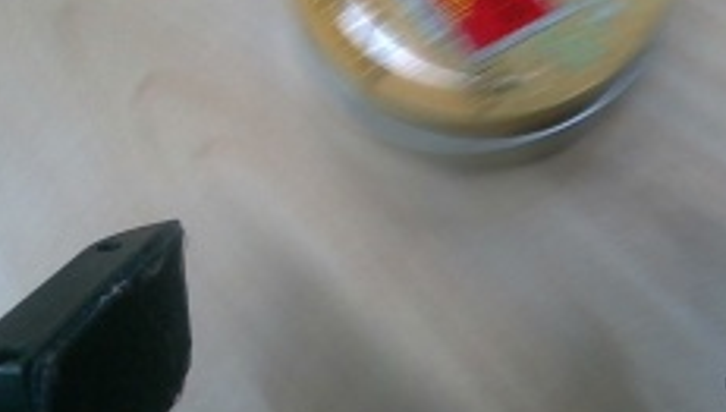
- How far do you reckon pixel [193, 80] is from pixel [583, 316]?
A) 546 mm
B) 95 mm
C) 170 mm
D) 304 mm
- B)
- What depth would a depth sensor at the camera report for pixel [583, 316]?
A) 741 mm
B) 226 mm
C) 409 mm
D) 125 mm
- D)
- What's the camera's distance to pixel [224, 290]?
A) 48 mm
B) 67 mm
C) 134 mm
D) 95 mm
- C)
- Pixel [601, 382] is it farther from camera than pixel [77, 363]?
A) Yes
B) No
- A)
- Taking depth into account, what's the distance between pixel [77, 363] and pixel [55, 259]?
A) 40 mm
B) 80 mm
C) 159 mm
- B)
- How far is pixel [55, 259] from where the picture was taken?
A) 32 mm
B) 293 mm
C) 66 mm
D) 139 mm
- D)
- How far off is pixel [193, 80] from whoever took this picture?
A) 151 mm
B) 38 mm
C) 19 mm
D) 75 mm
- A)
- Tell me the distance from the viewpoint to pixel [677, 297].
A) 124 mm
B) 57 mm
- A)
